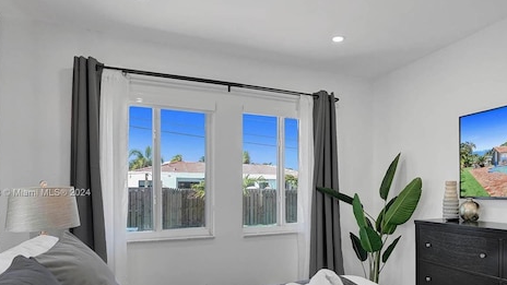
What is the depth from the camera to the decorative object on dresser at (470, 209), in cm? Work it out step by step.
Edge pixels: (469, 198), (469, 222)
Real size across the line of sight ~ 19.1 cm
Apparent size = 222 - 198 = 24 px
Focal length ~ 360 px
Distance from the camera = focal length * real size / apparent size = 360 * 19.1 / 24 = 286.5 cm
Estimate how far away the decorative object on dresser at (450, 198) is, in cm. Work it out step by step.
Edge pixels: (450, 180), (450, 220)
Real size across the line of sight ~ 34.4 cm
Apparent size = 220 - 180 = 40 px
Distance from the camera = focal length * real size / apparent size = 360 * 34.4 / 40 = 309.6 cm
